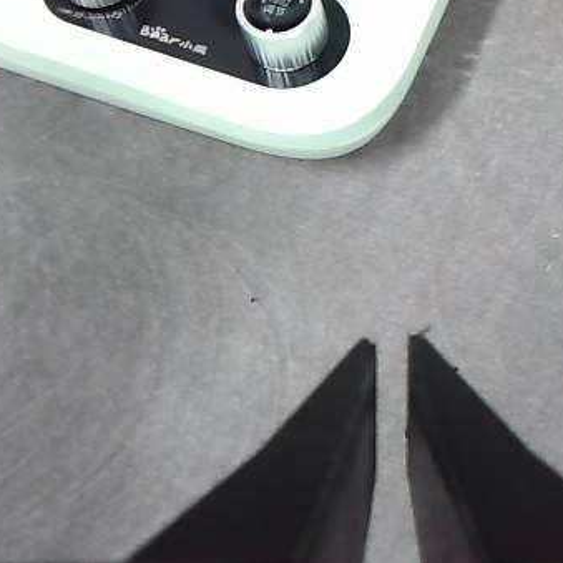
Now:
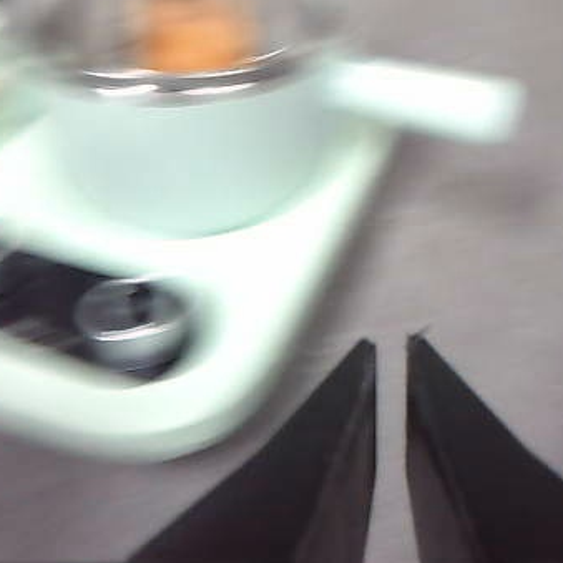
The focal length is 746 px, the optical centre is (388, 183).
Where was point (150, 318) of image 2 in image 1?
[289, 23]
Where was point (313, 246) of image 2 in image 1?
out of view
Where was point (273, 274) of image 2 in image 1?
out of view
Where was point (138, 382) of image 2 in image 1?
[283, 89]
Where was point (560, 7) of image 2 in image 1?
out of view
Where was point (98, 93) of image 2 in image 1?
out of view
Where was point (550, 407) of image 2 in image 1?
out of view
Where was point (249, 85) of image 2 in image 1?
out of view
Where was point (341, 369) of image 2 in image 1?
on the gripper
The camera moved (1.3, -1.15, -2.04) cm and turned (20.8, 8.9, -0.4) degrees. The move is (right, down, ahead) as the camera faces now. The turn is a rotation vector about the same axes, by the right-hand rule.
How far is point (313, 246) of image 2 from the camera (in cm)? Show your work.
Same point in image 1: out of view, so can't triangulate
Depth by eye ≈ 36.0 cm
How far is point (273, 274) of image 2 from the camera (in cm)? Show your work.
Same point in image 1: out of view, so can't triangulate
Depth by eye ≈ 34.4 cm
